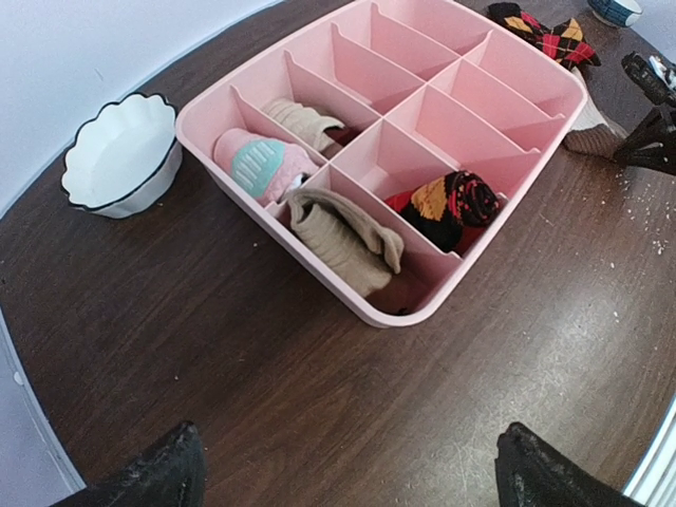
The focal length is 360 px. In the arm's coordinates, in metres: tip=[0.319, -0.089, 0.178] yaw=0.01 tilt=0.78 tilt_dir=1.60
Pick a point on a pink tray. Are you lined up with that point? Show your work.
Pink tray: pixel (461, 110)
Going straight down, the gripper lands at: (354, 412)
Error right in the picture ≈ 0.089 m
Error up in the picture ≈ 0.231 m
Picture right, in the arm's axes = (cos(yaw), sin(yaw)) = (cos(0.01), sin(0.01)) = (1.000, 0.010)
Picture up, in the arm's axes = (-sin(yaw), cos(yaw)) = (-0.010, 1.000)
Move = error right · picture right + error up · picture up = 0.089 · (1.000, 0.010) + 0.231 · (-0.010, 1.000) = (0.087, 0.232) m
New position = tip + move = (0.319, -0.089) + (0.087, 0.232) = (0.406, 0.143) m
Length of the move = √(0.087² + 0.232²) = 0.248 m
Lined up (within 0.02 m)? 0.248 ≥ 0.02, so no
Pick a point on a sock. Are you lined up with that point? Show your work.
Sock: pixel (454, 203)
Going straight down, the gripper lands at: (354, 412)
Error right in the picture ≈ 0.065 m
Error up in the picture ≈ 0.131 m
Picture right, in the arm's axes = (cos(yaw), sin(yaw)) = (cos(0.01), sin(0.01)) = (1.000, 0.010)
Picture up, in the arm's axes = (-sin(yaw), cos(yaw)) = (-0.010, 1.000)
Move = error right · picture right + error up · picture up = 0.065 · (1.000, 0.010) + 0.131 · (-0.010, 1.000) = (0.064, 0.132) m
New position = tip + move = (0.319, -0.089) + (0.064, 0.132) = (0.383, 0.043) m
Length of the move = √(0.064² + 0.132²) = 0.147 m
Lined up (within 0.02 m)? 0.147 ≥ 0.02, so no
